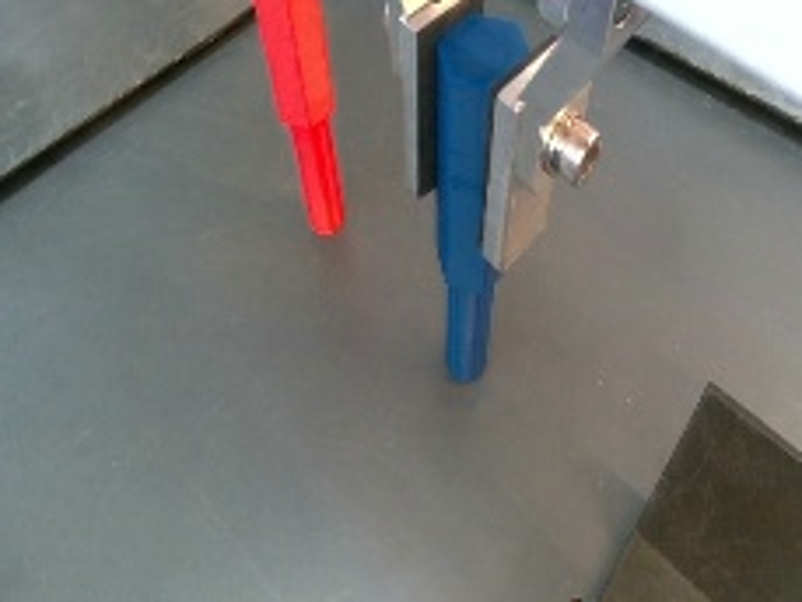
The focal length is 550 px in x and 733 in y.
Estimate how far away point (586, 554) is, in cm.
17.0
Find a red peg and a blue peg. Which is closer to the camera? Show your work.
Red peg: pixel (292, 57), depth ≈ 17.8 cm
Blue peg: pixel (467, 190), depth ≈ 14.1 cm
Depths: 14.1 < 17.8
Closer to the camera: blue peg
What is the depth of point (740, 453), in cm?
15.0
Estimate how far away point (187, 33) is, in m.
0.287
